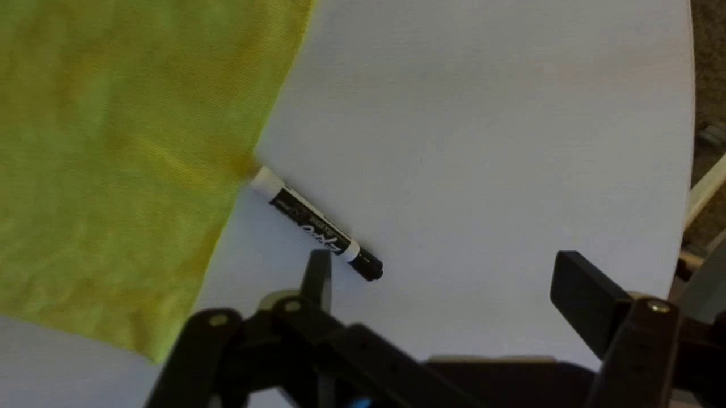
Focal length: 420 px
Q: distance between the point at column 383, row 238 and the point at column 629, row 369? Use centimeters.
23.3 centimeters.
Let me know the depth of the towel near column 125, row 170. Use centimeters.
27.1 centimeters.
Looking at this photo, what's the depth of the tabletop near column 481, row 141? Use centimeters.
28.5 centimeters.
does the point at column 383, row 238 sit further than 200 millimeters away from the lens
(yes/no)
Yes.
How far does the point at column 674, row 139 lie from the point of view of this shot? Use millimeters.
291 millimeters.
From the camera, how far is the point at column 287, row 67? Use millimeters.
253 millimeters.
